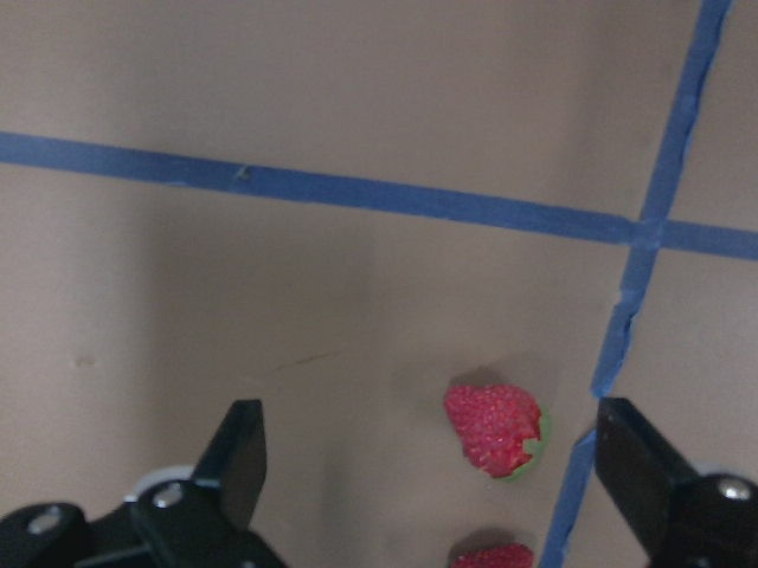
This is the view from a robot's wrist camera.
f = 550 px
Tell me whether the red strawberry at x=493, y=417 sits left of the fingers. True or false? false
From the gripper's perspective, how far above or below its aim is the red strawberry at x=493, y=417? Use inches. down: 0.4 inches
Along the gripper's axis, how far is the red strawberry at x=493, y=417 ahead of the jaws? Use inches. about 0.9 inches
